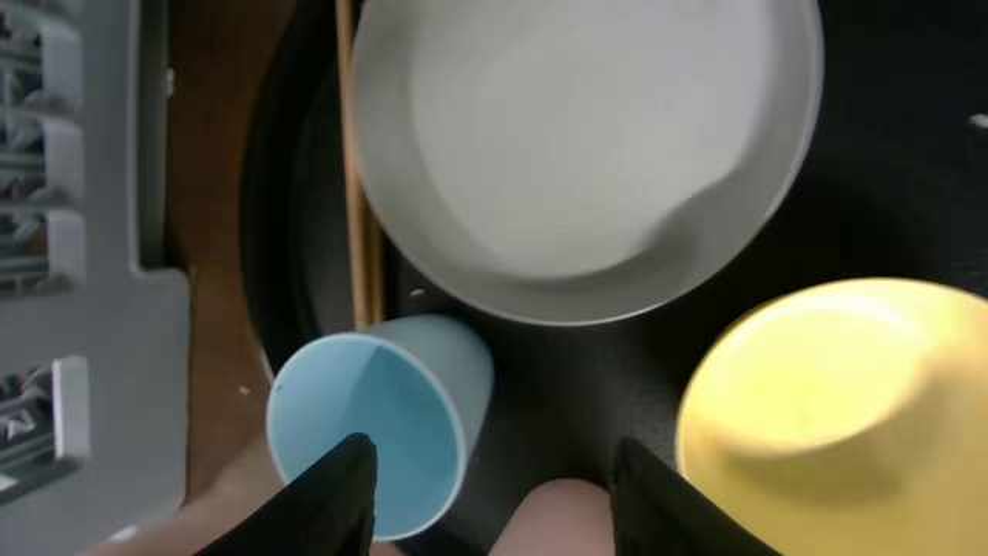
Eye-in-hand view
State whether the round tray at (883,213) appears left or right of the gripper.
Right
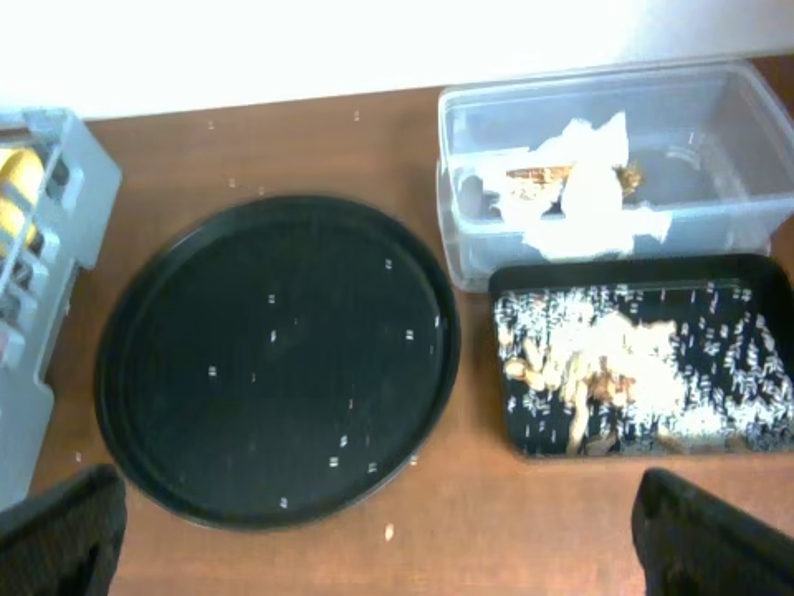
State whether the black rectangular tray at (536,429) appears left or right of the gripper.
Right
